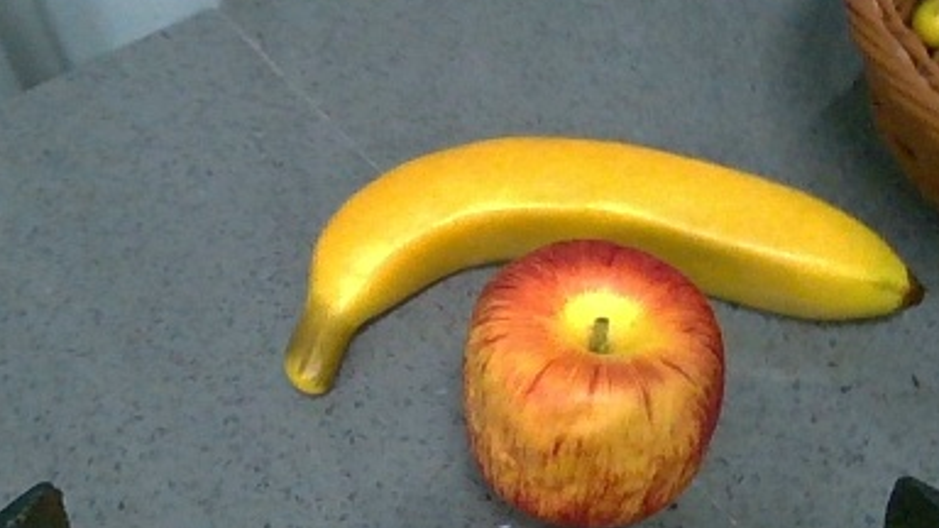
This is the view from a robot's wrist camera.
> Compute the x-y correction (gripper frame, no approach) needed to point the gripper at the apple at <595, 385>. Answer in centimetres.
right 4.4 cm and down 6.4 cm
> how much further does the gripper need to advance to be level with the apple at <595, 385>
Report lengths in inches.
roughly 4.3 in
